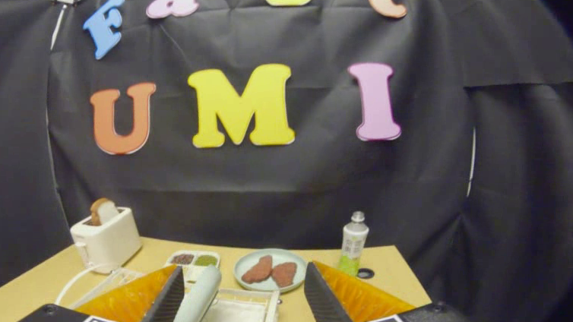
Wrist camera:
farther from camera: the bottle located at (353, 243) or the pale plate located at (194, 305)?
the bottle
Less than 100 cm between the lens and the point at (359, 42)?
yes
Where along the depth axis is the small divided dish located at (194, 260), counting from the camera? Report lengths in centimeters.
61.6 cm
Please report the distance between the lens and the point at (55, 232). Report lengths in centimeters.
70.8 cm
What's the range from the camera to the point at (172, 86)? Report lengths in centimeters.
75.3 cm
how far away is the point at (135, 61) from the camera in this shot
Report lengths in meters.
0.719 m
